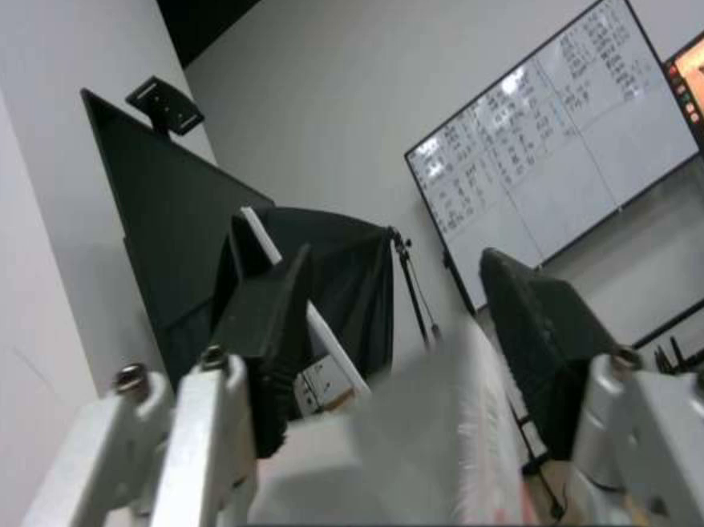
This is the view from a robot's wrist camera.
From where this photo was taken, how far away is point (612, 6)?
In this image, the depth of point (612, 6) is roughly 2.223 m.
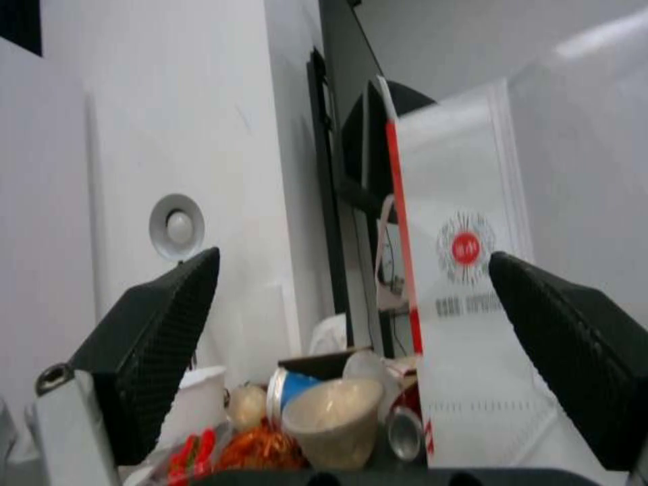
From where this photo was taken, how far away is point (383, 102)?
In this image, the depth of point (383, 102) is roughly 1.390 m.
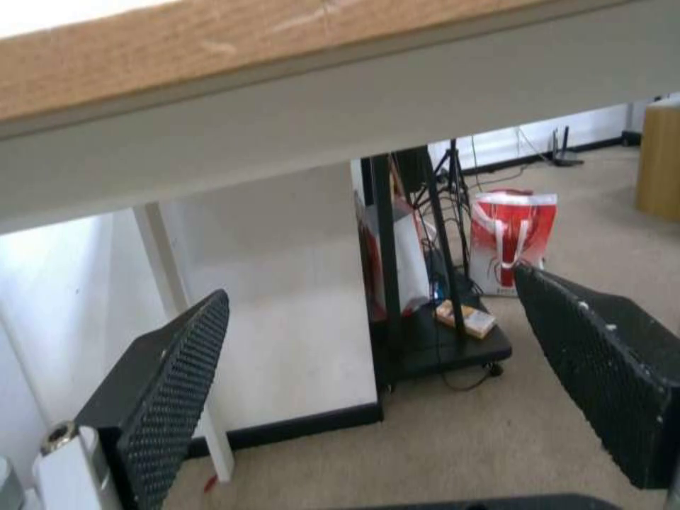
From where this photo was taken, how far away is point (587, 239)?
In this image, the depth of point (587, 239) is roughly 1.707 m.
